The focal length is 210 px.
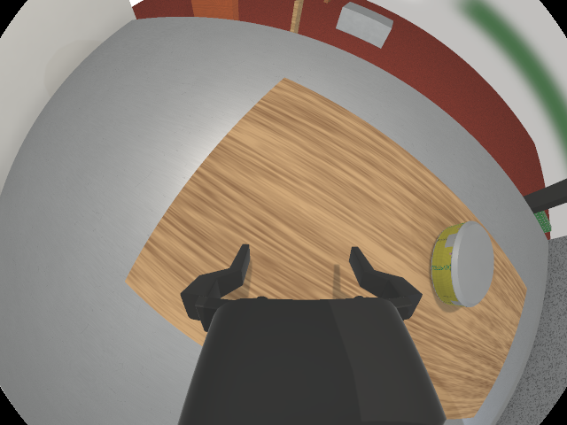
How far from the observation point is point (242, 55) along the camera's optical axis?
0.663 feet

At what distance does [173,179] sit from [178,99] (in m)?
0.096

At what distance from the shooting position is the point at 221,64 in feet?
0.641

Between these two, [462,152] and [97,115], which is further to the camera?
[462,152]

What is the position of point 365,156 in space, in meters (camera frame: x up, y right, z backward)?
(0.053, 0.077, -0.181)

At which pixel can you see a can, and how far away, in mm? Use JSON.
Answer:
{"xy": [462, 265], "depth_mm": 129}

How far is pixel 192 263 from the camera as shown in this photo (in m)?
0.144

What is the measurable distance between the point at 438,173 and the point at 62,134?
496mm

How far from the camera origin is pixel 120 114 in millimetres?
169

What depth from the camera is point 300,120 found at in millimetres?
183

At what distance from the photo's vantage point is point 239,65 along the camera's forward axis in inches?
7.73

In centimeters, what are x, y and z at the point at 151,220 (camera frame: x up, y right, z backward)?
(-0.7, -10.9, -14.8)

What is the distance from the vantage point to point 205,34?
21.3 centimetres

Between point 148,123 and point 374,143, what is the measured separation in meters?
0.232

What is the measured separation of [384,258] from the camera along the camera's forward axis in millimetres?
160

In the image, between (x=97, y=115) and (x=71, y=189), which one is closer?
(x=71, y=189)

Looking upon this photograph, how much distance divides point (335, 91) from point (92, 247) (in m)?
0.298

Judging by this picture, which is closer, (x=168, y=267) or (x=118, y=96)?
(x=168, y=267)
